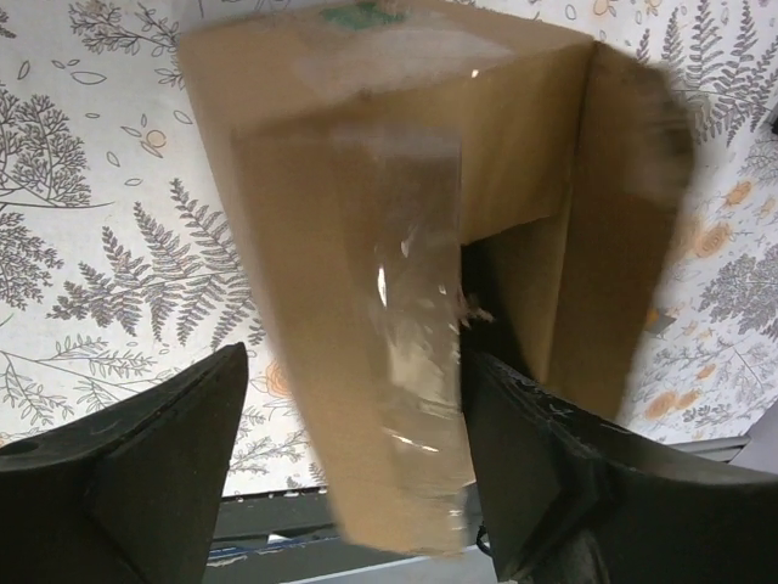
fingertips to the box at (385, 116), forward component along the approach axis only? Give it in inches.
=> 0.9
